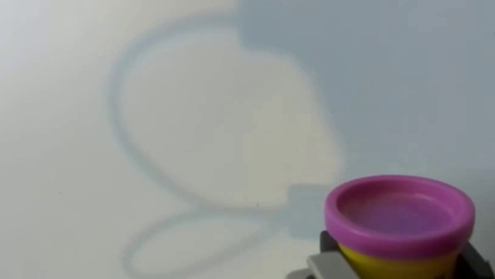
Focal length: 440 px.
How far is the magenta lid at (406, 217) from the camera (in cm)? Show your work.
True size: about 4.5 cm
Edges: (325, 217), (474, 217)
Size in pixels = 474 - 325 = 149 px
Depth = focal length * true size / size in pixels = 440 * 4.5 / 149 = 13.3 cm
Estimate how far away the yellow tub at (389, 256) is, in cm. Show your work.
True size: about 3.8 cm
Edges: (336, 241), (453, 275)
Size in pixels = sqrt((453 - 336)^2 + (275 - 241)^2) = 122 px
Depth = focal length * true size / size in pixels = 440 * 3.8 / 122 = 13.7 cm
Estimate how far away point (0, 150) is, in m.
0.26
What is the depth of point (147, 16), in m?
0.21
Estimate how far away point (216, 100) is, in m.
0.22
